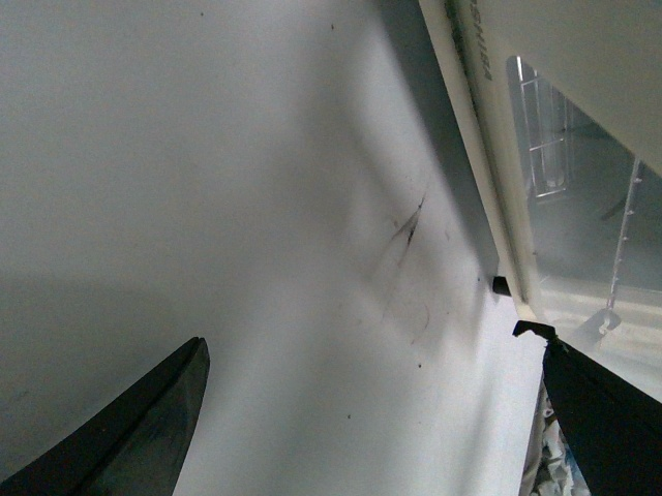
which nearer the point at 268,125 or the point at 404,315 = point at 268,125
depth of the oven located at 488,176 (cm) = 20
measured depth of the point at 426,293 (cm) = 23
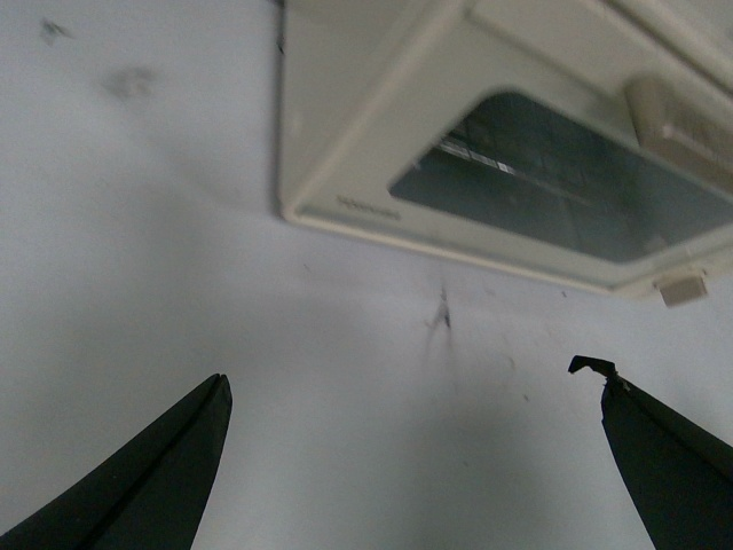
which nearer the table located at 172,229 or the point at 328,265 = table located at 172,229
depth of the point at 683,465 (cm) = 8
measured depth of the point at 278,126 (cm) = 31
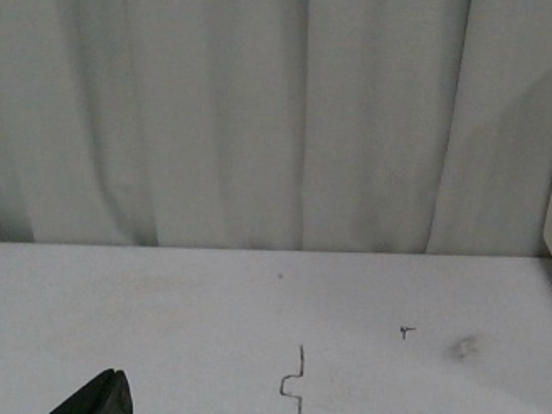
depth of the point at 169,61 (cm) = 51
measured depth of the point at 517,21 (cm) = 47
